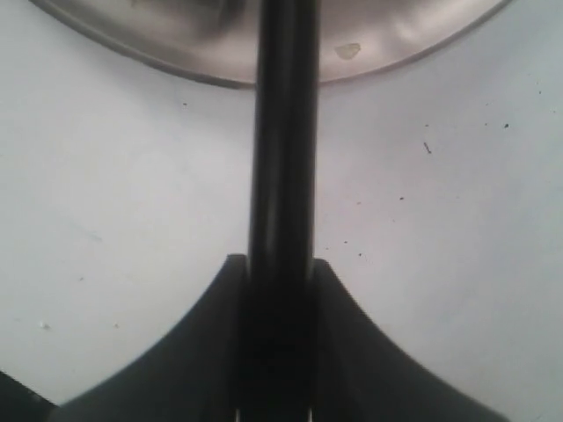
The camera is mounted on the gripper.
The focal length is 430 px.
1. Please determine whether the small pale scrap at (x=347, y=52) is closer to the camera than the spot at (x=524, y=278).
yes
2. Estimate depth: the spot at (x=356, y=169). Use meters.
0.204 meters
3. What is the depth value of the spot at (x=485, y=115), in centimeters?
20.4 centimeters
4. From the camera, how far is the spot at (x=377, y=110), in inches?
7.7 inches
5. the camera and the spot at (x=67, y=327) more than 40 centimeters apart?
no
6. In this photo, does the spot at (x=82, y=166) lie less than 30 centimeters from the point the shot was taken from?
yes
